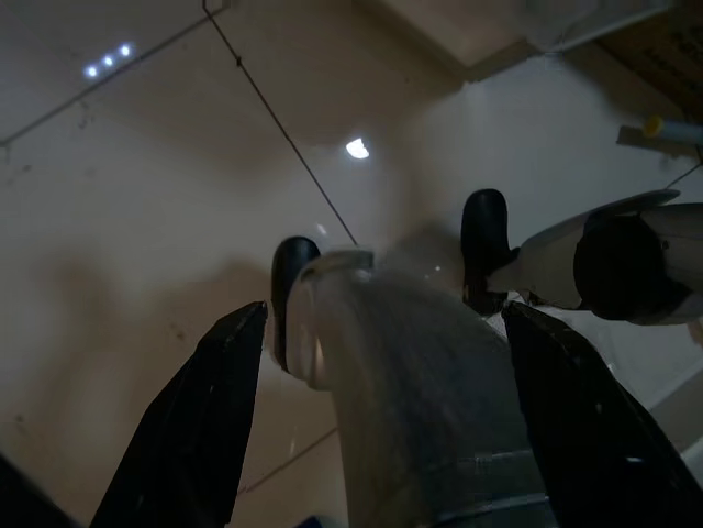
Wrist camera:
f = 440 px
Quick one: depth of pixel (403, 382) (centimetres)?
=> 13.1 centimetres
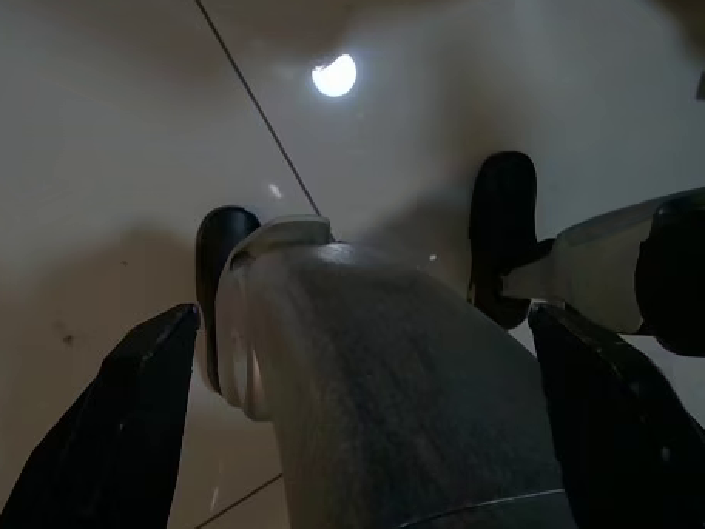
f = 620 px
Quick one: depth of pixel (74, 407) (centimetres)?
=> 8.0 centimetres
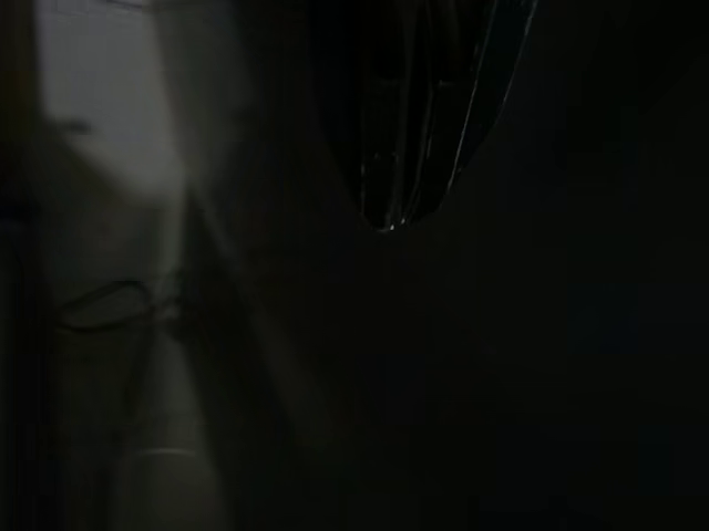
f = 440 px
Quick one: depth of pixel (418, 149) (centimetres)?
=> 8.6 centimetres
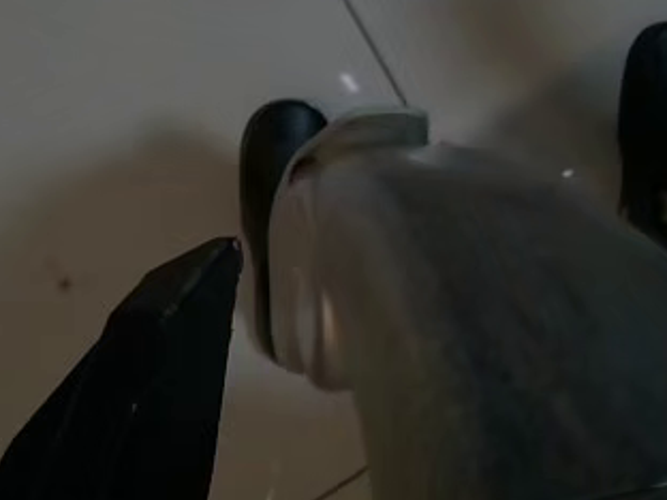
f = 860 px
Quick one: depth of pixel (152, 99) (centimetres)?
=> 58.3 centimetres
